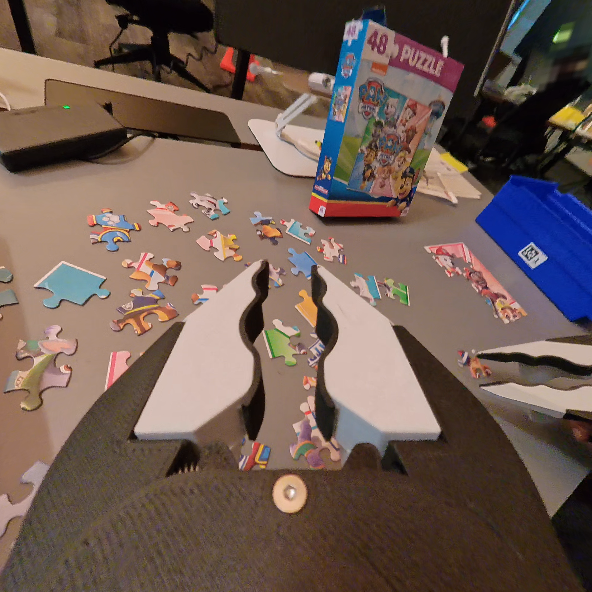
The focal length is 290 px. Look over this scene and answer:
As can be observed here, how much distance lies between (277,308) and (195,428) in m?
0.243

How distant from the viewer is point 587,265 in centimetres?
48.3

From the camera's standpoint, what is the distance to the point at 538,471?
301 mm

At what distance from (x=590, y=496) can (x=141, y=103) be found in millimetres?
769

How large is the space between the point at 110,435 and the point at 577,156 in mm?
7375

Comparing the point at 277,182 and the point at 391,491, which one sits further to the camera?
the point at 277,182

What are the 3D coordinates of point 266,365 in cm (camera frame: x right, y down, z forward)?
(-2.8, 6.3, 26.4)

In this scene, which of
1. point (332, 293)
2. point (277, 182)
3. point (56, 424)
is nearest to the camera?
point (332, 293)

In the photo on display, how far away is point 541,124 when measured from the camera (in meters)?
2.153

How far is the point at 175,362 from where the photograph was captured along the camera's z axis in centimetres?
8.0

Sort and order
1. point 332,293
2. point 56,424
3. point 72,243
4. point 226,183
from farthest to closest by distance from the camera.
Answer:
point 226,183
point 72,243
point 56,424
point 332,293

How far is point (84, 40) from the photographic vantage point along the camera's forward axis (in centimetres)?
192.0

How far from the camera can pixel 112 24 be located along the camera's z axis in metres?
2.211

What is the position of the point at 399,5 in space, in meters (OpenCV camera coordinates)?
(0.131, -0.370, 0.369)

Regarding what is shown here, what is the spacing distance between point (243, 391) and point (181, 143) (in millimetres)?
452

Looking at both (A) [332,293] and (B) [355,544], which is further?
(A) [332,293]

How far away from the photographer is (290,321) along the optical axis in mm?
302

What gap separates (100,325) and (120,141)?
0.831 ft

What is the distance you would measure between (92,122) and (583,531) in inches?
26.68

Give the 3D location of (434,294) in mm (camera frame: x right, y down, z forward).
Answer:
(201, -3, 422)

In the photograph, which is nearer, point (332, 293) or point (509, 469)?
point (509, 469)

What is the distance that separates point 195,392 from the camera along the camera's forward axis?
0.072 m

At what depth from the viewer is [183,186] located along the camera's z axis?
1.206ft
